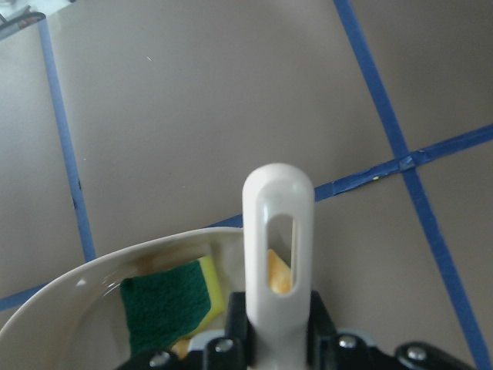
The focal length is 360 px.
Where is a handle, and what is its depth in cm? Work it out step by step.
Position in the image: (278, 189)
Edge pixels: (245, 266), (310, 266)
Size in the image = 310 - 245 = 65 px
Real size ≈ 2.4 cm
Distance = focal length * real size / size in the image = 360 * 2.4 / 65 = 13.3 cm
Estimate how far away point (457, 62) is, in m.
0.241
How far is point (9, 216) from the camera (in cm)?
30.9
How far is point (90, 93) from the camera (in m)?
0.307
